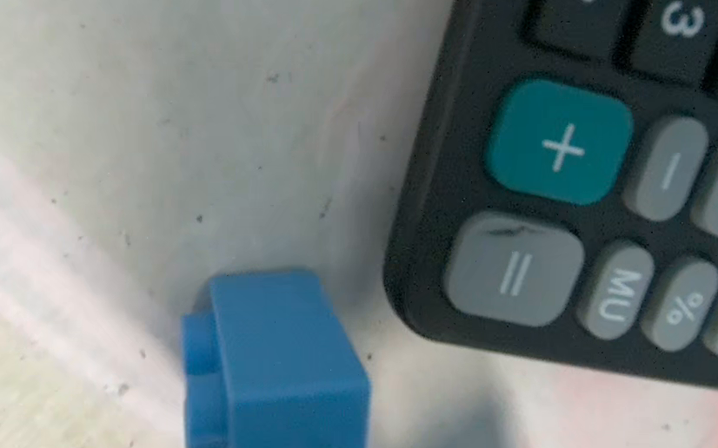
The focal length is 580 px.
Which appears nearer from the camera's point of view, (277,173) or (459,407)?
(277,173)

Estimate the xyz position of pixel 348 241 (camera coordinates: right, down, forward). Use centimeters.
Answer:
(-0.3, 0.3, 10.8)

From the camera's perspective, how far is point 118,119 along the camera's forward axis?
8.4 cm

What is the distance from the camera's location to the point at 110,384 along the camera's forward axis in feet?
0.33

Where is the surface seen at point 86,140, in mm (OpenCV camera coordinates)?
(-42, -12, 83)

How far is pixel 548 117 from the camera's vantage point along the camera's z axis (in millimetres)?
92

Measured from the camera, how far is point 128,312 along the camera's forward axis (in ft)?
0.32

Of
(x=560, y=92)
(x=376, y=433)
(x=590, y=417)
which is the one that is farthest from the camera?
(x=590, y=417)

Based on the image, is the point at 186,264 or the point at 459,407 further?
the point at 459,407

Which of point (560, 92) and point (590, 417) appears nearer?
point (560, 92)

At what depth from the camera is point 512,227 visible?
0.316 feet

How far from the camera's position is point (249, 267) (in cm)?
10.2

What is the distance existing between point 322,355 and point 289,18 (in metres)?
0.05

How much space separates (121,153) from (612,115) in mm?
75

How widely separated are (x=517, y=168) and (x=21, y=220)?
0.08 meters

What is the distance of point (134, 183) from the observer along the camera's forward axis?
8.9cm

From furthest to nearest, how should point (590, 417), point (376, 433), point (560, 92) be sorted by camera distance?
point (590, 417)
point (376, 433)
point (560, 92)

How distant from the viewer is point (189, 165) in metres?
0.09

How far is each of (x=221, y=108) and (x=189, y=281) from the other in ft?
0.10

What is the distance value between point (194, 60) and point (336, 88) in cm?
2.4

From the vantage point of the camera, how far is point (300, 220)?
10.2 centimetres

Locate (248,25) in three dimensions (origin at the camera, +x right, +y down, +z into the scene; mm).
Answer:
(-17, -28, 86)

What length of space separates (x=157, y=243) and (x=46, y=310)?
21 mm
